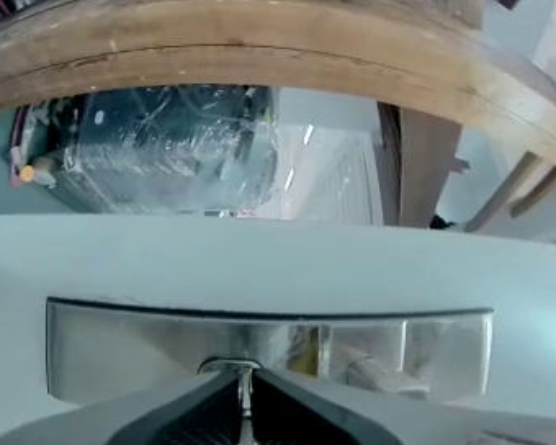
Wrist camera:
Depth to point (264, 202), please. (Unit: mm)
Approximately 1029 mm.
Tell me how far into the scene point (53, 403) sits, measured from the camera. (Unit: mm)
Approximately 87 mm.
Checking: how far is point (102, 184) from my camera right now, in mm?
Approximately 852 mm.
